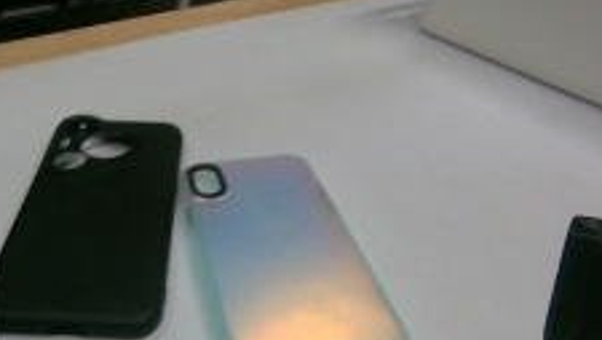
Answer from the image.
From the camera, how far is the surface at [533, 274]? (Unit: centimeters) Roughly 30 centimeters
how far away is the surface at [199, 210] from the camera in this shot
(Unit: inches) Roughly 12 inches
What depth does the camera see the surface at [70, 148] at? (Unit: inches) Roughly 13 inches
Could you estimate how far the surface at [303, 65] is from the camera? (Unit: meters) Roughly 0.47 meters
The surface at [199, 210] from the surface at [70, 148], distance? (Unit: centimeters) Roughly 9 centimeters
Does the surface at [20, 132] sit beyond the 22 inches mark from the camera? No
